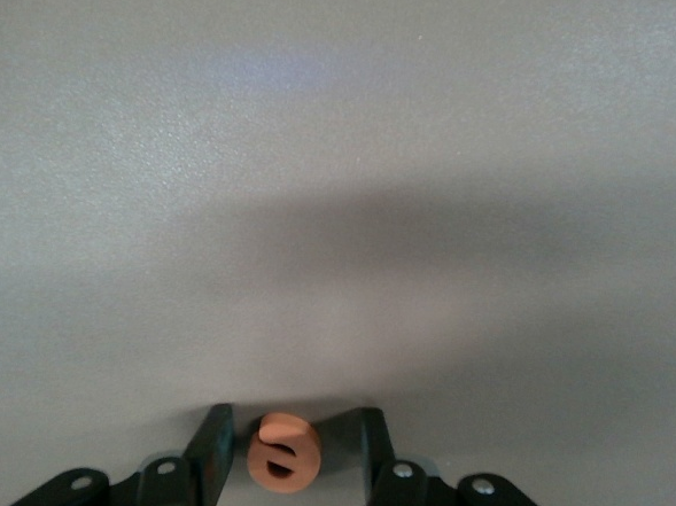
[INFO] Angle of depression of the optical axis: 82°
